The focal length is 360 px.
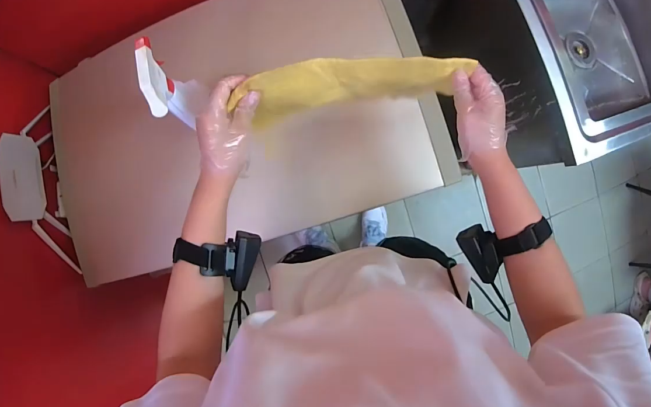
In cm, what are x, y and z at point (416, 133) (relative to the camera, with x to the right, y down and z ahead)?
(15.6, -12.0, 59.2)

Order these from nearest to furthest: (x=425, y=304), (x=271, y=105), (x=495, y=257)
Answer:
(x=425, y=304)
(x=495, y=257)
(x=271, y=105)

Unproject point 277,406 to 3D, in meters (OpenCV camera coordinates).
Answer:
(-0.035, 0.138, 0.214)

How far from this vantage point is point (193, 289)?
35.7 centimetres

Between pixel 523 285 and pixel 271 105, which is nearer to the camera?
pixel 523 285

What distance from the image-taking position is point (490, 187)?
14.52 inches

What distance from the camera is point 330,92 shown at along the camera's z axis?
415 mm

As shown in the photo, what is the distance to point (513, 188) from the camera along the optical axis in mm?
354

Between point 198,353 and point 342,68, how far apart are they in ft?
1.084

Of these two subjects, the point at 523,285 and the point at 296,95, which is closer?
the point at 523,285

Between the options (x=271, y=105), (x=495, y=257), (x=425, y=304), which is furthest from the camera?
(x=271, y=105)

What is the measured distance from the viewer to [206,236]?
372mm

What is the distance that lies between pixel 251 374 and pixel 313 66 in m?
0.290

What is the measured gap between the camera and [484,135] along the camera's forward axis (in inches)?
13.66

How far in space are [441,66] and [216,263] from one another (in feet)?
1.045

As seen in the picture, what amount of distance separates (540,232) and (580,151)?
1.172ft

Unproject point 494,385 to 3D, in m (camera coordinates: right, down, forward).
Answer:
(0.114, 0.131, 0.208)

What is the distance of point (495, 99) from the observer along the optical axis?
1.111 feet

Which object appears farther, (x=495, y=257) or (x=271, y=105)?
(x=271, y=105)

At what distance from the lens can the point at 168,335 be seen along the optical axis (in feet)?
1.117

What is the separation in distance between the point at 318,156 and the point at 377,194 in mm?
130

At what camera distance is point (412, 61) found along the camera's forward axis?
0.334 m

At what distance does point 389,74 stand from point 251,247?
251 millimetres
